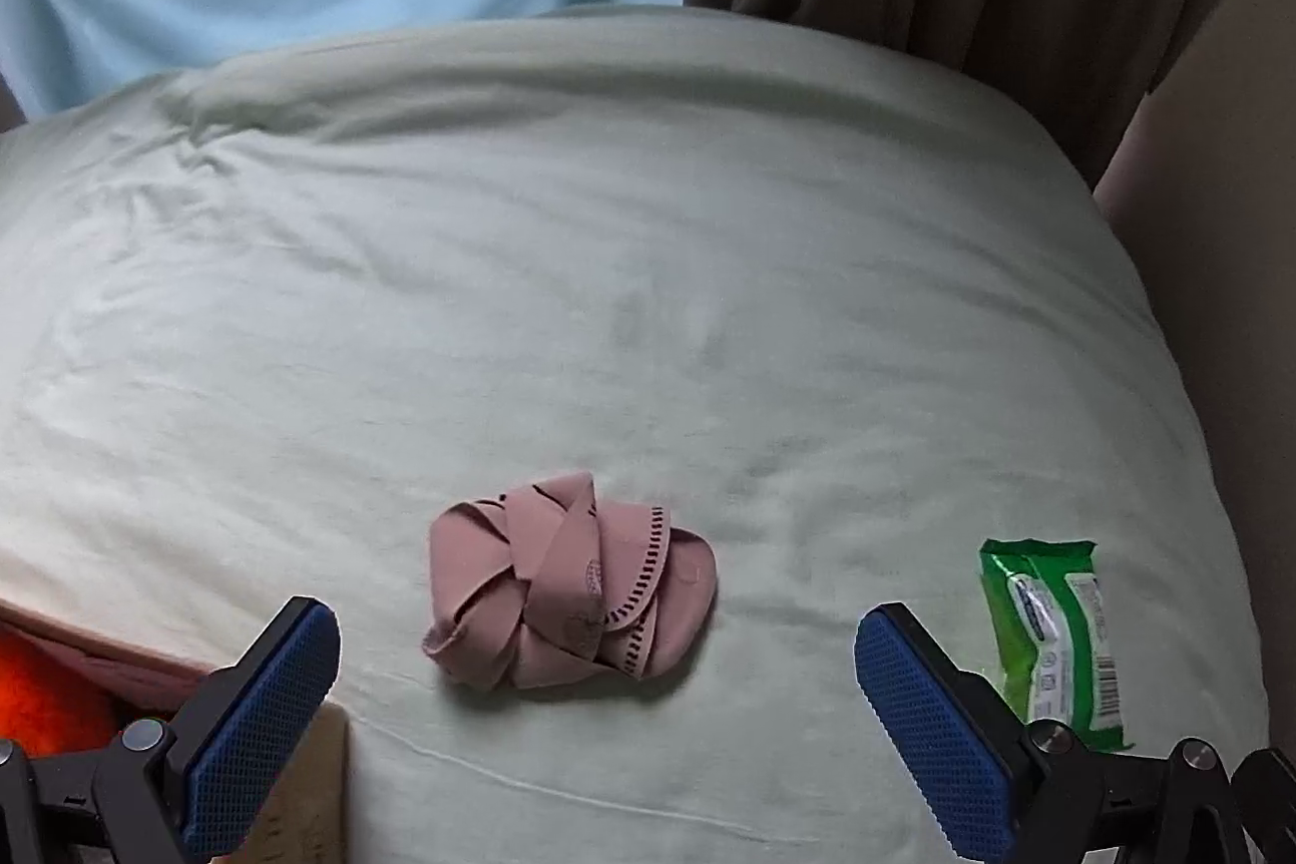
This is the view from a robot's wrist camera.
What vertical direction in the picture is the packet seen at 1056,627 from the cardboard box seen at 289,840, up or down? Up
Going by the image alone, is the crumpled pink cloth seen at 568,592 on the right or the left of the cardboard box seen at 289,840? Right
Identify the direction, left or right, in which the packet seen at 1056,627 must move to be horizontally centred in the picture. Left
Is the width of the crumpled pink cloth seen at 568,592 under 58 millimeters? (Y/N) N
